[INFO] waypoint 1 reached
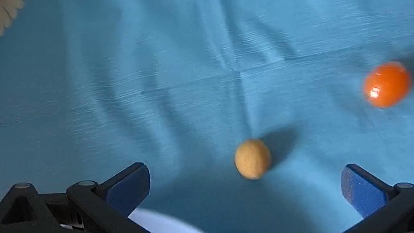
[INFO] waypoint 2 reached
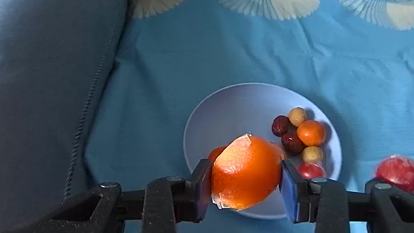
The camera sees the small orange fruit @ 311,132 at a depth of 37 centimeters.
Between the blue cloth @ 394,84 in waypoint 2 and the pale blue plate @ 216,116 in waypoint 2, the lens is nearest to the pale blue plate.
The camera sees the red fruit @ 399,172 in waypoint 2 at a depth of 16 centimeters.
